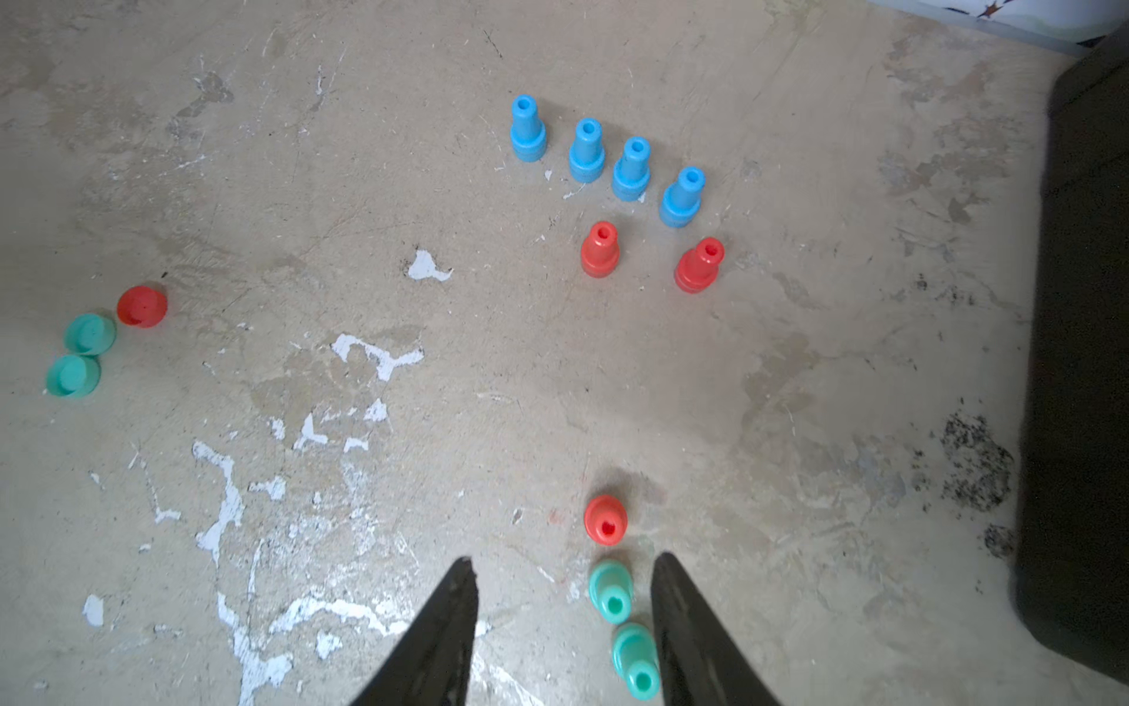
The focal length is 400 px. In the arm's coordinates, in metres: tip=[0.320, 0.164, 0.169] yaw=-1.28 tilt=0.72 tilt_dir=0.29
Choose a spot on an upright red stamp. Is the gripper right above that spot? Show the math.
Upright red stamp: at (604, 519)
Where the gripper would land: (562, 507)
Gap right in the image ≈ 0.023 m
Gap up in the image ≈ -0.002 m
Image right, in the arm's axes = (cos(yaw), sin(yaw)) = (cos(-1.28), sin(-1.28)) = (0.287, -0.958)
Image up, in the arm's axes = (-sin(yaw), cos(yaw)) = (0.958, 0.287)
Move = gap right × image right + gap up × image up = 0.023 × (0.287, -0.958) + (-0.002) × (0.958, 0.287) = (0.005, -0.023) m
Target = tip + move = (0.320, 0.164) + (0.005, -0.023) = (0.325, 0.141) m
Distance to move = √(0.005² + (-0.023)²) = 0.024 m
Lined up (within 0.02 m)? 0.024 ≥ 0.02, so no
